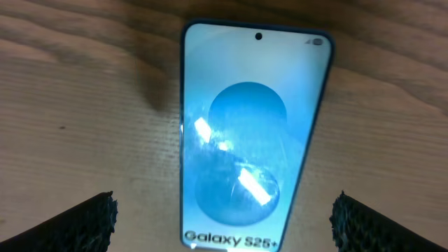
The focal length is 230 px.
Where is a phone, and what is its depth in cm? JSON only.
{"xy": [255, 66], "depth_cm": 11.1}
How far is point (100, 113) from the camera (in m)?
0.133
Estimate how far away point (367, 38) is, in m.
0.113
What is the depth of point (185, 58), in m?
0.112
